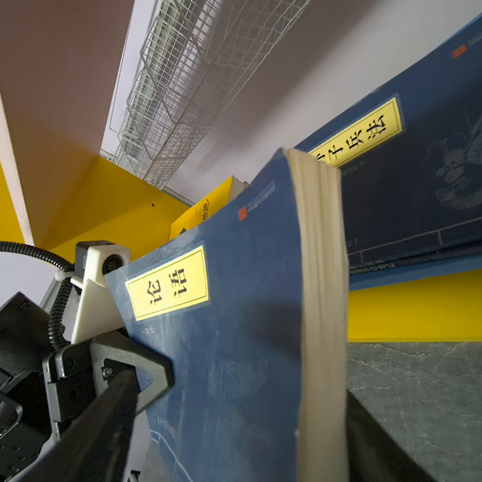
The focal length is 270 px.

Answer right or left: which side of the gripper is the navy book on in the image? right
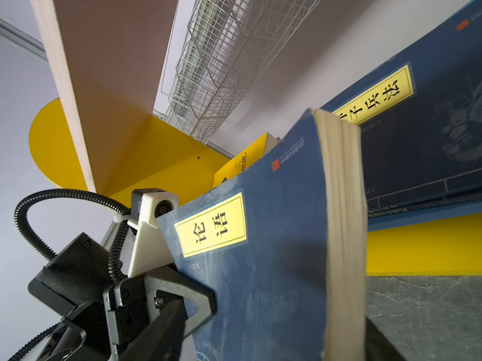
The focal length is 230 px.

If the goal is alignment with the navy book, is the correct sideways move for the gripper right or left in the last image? right
